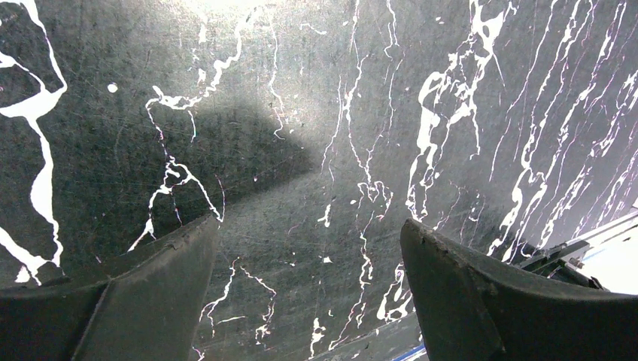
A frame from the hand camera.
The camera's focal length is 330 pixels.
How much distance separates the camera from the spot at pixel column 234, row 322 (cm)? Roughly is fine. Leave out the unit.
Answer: 20
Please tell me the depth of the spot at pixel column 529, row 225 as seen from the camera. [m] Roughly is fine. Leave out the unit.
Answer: 0.35
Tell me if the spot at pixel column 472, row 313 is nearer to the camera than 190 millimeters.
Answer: Yes.
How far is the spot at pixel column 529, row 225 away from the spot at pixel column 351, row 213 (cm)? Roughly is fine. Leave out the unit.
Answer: 26
